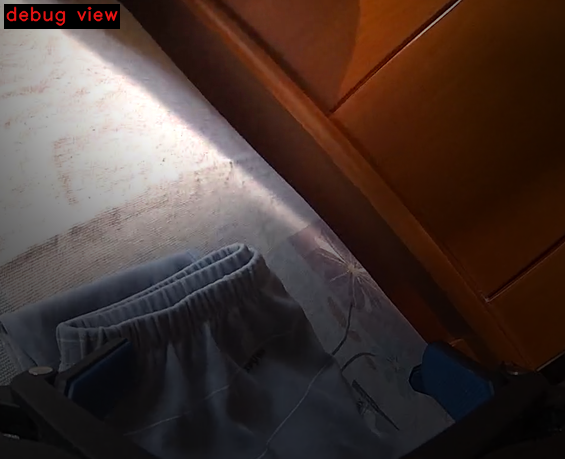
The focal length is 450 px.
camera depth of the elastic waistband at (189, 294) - 0.200 meters
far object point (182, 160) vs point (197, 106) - point (197, 106)
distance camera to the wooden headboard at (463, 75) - 0.402 meters
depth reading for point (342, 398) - 0.243 meters
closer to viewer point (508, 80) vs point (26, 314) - point (26, 314)
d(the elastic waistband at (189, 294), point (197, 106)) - 0.276 meters
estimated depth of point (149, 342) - 0.171 meters
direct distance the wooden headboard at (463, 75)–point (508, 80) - 0.048 meters
